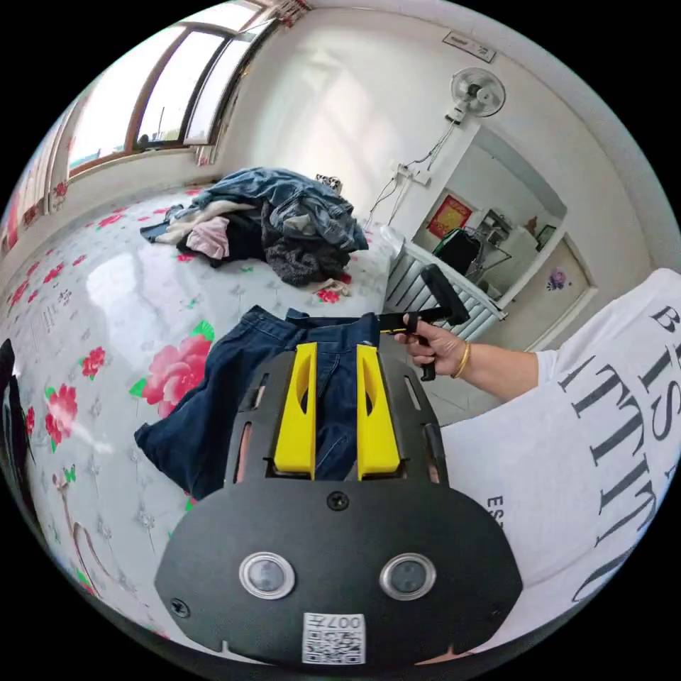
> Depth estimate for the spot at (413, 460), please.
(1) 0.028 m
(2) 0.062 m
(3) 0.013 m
2
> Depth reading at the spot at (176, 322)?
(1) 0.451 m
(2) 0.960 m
1
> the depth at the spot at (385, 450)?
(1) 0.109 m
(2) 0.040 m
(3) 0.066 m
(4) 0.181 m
3
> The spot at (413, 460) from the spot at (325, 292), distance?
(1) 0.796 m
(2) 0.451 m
1
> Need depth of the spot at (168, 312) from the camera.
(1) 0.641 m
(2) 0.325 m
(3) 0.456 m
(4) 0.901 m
3
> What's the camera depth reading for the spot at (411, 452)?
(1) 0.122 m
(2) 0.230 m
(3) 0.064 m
3
